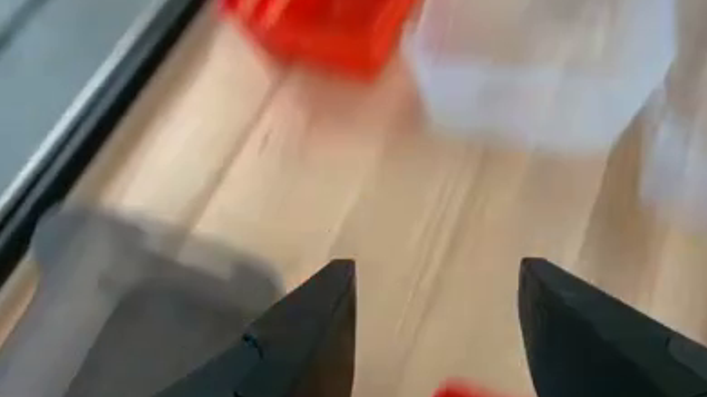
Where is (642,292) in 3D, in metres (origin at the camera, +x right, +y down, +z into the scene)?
(0.156, 0.051, 0.307)

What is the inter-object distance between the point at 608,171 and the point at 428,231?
0.114 m

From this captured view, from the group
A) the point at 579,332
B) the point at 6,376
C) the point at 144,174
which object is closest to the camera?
the point at 579,332

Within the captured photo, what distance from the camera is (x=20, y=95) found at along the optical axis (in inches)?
61.63

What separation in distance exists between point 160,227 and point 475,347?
0.679 ft

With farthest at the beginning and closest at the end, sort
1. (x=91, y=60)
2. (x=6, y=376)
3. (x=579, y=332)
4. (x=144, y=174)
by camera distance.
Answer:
(x=91, y=60), (x=144, y=174), (x=6, y=376), (x=579, y=332)

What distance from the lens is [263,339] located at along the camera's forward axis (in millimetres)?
75

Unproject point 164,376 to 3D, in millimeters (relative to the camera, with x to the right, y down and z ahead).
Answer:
(-104, 98, 331)

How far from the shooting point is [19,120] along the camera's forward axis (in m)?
1.527

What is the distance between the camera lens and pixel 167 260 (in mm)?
343

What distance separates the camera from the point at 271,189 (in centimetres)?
37.6

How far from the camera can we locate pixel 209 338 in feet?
1.104

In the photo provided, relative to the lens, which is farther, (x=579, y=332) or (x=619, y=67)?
(x=619, y=67)

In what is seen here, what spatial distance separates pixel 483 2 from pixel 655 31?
0.120 m

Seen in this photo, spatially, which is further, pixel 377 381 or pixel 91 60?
pixel 91 60

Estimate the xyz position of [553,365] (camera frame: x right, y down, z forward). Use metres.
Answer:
(0.031, 0.025, 0.088)

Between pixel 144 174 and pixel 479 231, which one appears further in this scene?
pixel 144 174

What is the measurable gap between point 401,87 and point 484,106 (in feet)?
0.241

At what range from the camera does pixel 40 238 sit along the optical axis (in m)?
0.372

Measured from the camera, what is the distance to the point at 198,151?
15.70 inches

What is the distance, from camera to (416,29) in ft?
1.368

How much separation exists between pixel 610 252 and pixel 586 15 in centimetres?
17.8

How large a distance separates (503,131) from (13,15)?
5.897 feet
